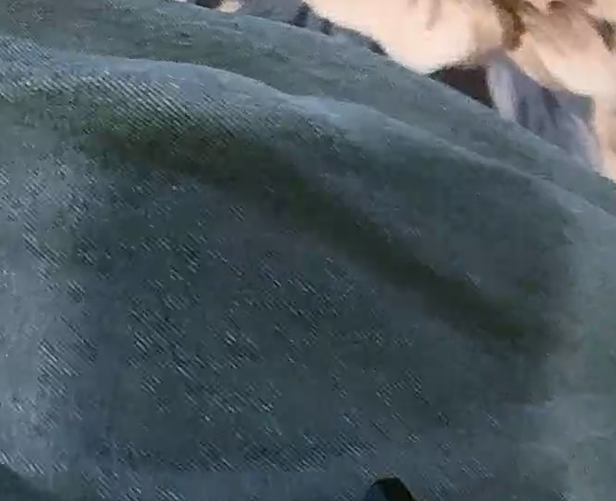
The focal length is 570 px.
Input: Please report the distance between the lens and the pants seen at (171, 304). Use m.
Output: 0.113 metres.
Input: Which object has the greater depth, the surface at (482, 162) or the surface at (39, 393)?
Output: The surface at (482, 162).
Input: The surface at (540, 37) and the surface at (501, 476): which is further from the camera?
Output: The surface at (540, 37).
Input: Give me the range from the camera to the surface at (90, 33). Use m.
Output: 0.130 metres.
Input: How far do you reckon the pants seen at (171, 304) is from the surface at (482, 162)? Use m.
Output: 0.080 metres.
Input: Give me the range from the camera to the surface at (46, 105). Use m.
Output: 0.112 metres.
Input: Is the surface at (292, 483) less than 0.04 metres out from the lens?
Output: Nope.
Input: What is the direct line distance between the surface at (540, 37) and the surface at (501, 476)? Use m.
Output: 0.149 metres.
